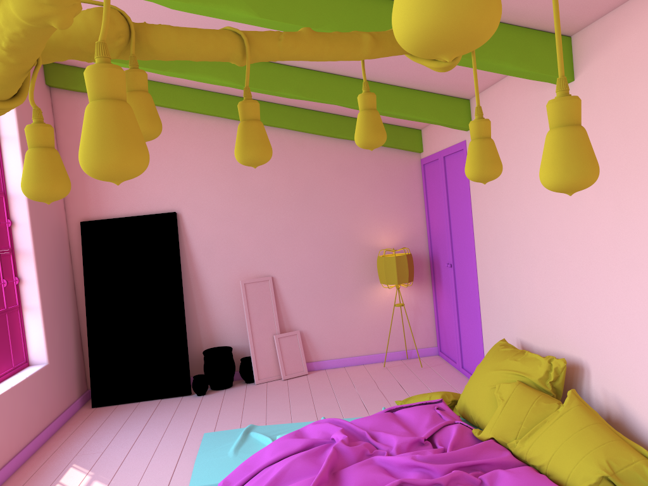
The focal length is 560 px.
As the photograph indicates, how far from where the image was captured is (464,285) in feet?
20.1

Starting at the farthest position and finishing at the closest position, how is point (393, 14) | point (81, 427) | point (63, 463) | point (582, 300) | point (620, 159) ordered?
point (81, 427)
point (63, 463)
point (582, 300)
point (620, 159)
point (393, 14)

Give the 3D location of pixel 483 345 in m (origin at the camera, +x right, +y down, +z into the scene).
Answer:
(1.62, 0.98, 5.70)

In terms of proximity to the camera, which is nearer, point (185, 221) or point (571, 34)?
point (571, 34)

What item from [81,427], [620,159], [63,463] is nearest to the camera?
[620,159]

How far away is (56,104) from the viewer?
6803mm

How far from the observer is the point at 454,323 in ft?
21.5

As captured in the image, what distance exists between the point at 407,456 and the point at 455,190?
344 cm

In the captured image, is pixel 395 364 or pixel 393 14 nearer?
pixel 393 14

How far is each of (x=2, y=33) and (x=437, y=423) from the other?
3771 mm

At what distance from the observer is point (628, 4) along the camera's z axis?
300 cm

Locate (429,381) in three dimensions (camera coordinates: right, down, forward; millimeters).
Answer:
(1193, 1484, 6317)

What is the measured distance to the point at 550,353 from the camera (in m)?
4.30

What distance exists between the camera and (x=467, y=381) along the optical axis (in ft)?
20.3

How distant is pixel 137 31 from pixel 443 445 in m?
3.24

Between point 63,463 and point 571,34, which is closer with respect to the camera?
point 571,34

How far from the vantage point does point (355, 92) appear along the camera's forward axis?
5.27 m

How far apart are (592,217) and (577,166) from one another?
9.37 feet

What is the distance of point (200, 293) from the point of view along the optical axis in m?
7.07

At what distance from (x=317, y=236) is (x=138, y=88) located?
19.2ft

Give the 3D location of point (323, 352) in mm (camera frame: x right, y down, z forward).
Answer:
(-4, 1335, 7253)

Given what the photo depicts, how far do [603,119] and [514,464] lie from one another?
214cm

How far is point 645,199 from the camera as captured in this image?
3.03 m
